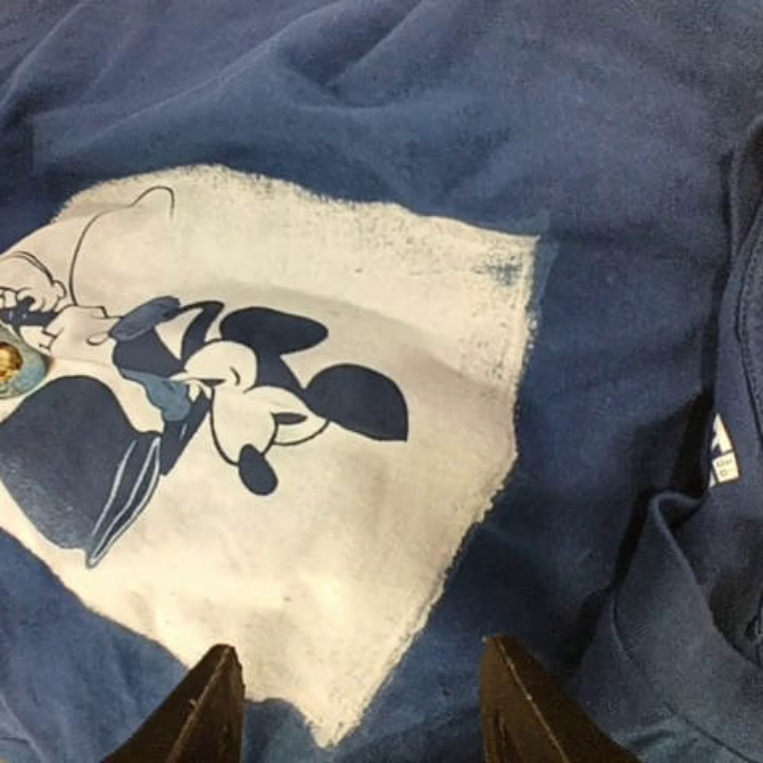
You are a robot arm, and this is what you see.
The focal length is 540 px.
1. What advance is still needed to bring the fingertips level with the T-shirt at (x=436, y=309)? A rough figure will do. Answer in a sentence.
The gripper's remaining advance to be level with the T-shirt is 71 mm.
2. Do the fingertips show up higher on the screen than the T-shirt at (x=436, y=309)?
No.
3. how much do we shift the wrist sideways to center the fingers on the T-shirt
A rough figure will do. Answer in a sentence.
The lateral move that lines the hand up with the T-shirt is 20 mm right.
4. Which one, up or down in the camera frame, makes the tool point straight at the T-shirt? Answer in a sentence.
From the wrist cam's viewpoint, getting the tool on the T-shirt means going up.
